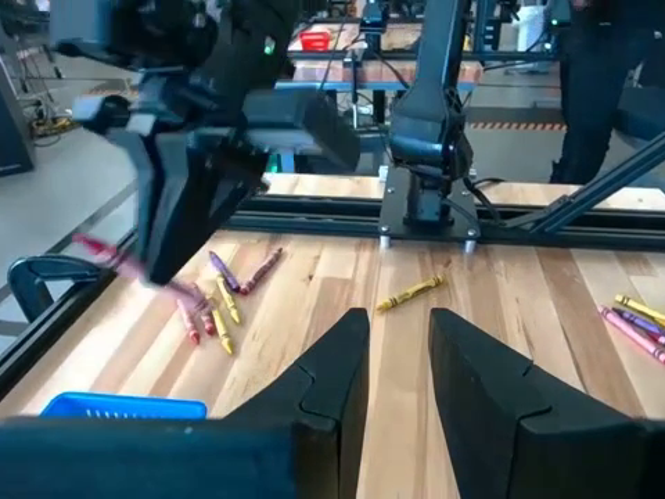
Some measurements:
Question: Report the depth difference of point 58,96 with respect to point 455,415. Answer in cm. Roughly is fine. Tell me briefly.
Answer: Looks like 420 cm.

Question: Pick the nearer of point 187,336 and point 524,392. Tell me briefly.
Answer: It's point 524,392.

Question: What depth does the camera see point 218,143 at (cm)? Roughly is fine. Tell me briefly.
Answer: Looks like 22 cm.

Question: Which of point 315,129 or point 301,302 is the shorter distance from the camera? Tell me briefly.
Answer: It's point 315,129.

Question: How far is point 58,96 from point 187,336 (cm)? Roughly is fine. Tell me briefly.
Answer: 473 cm or so.

Question: Estimate how far point 455,415 lies from point 524,392 in the physical scene. Answer in cm. Roughly is fine. Tell me briefly.
Answer: That's roughly 2 cm.

